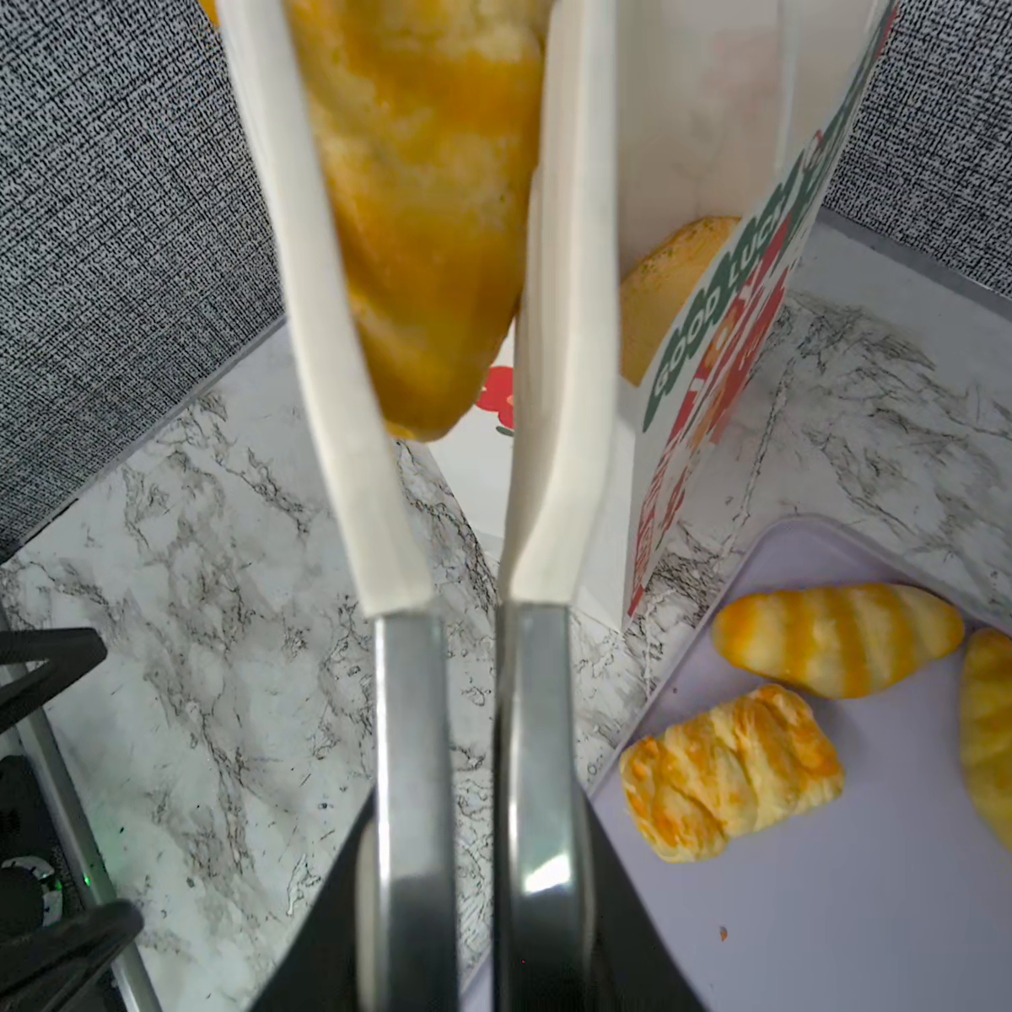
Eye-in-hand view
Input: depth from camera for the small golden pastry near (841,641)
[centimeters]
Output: Roughly 31.0 centimeters.
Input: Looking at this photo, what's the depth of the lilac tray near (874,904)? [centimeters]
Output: Roughly 29.3 centimeters.
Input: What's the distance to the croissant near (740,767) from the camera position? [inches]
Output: Roughly 11.4 inches.
